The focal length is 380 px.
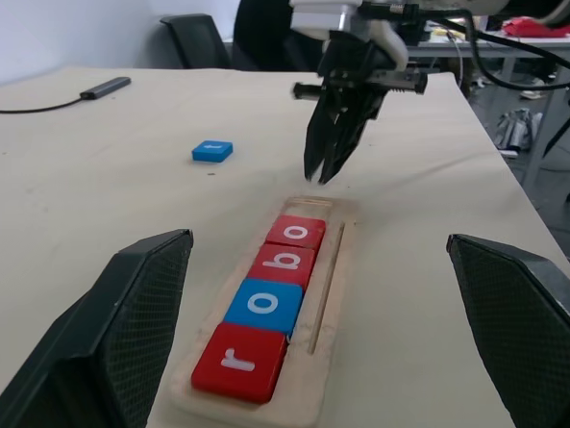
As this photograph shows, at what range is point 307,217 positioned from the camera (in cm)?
24.7

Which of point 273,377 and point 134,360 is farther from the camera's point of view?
point 273,377

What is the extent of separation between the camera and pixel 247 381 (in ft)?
0.461

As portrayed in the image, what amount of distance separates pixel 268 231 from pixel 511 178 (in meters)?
0.214

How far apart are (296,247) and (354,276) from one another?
3.6 centimetres

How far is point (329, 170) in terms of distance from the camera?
0.291 m

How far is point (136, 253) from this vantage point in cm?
7.6

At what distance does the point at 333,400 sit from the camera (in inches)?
5.71

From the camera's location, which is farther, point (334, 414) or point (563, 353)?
point (334, 414)

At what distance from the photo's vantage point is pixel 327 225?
0.246m

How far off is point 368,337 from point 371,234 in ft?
0.286

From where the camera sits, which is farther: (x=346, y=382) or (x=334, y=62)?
(x=334, y=62)

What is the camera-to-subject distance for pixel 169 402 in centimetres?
14.9

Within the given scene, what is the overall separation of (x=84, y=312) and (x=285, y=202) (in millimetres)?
213

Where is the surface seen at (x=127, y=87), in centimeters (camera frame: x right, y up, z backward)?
(-27.3, 22.0, -66.9)

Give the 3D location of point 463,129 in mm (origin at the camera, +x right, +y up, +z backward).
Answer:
(199, 94, -419)

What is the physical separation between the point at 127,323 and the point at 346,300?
14.2cm

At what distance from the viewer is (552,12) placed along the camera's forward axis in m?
0.263

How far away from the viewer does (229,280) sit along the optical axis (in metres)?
0.202

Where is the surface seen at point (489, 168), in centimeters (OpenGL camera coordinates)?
(17.8, 3.9, -32.6)

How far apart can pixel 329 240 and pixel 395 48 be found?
0.463 ft

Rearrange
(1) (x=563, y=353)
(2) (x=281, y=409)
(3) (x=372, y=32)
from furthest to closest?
(3) (x=372, y=32) → (2) (x=281, y=409) → (1) (x=563, y=353)

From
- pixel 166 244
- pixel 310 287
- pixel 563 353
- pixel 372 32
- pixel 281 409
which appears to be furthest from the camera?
pixel 372 32
